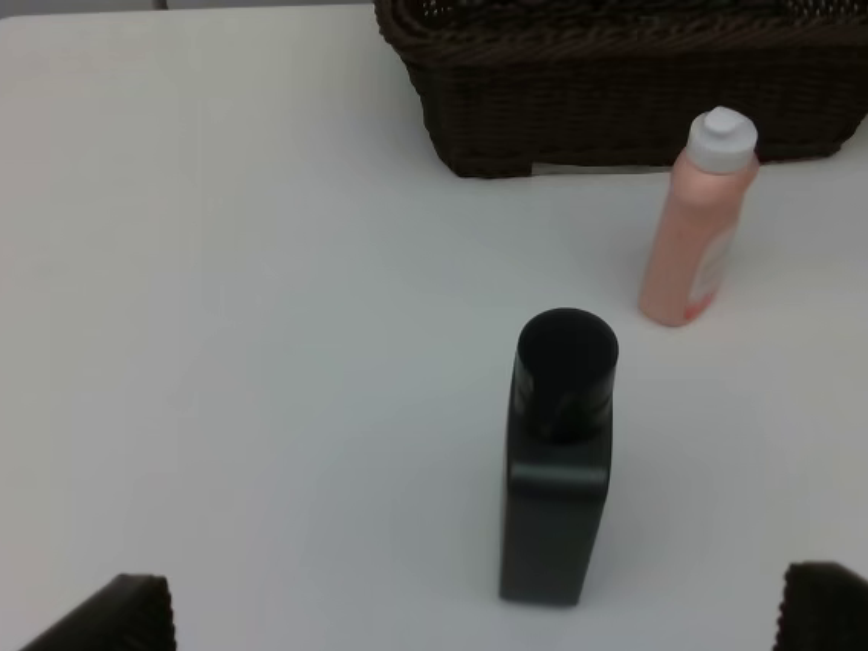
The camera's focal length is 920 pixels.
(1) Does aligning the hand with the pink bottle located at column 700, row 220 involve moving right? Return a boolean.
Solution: true
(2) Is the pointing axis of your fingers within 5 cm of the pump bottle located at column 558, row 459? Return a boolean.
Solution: false
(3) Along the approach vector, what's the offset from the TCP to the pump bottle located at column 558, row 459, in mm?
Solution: 157 mm forward.
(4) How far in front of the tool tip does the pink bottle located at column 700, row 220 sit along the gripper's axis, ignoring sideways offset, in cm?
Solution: I'd say 29.2 cm.
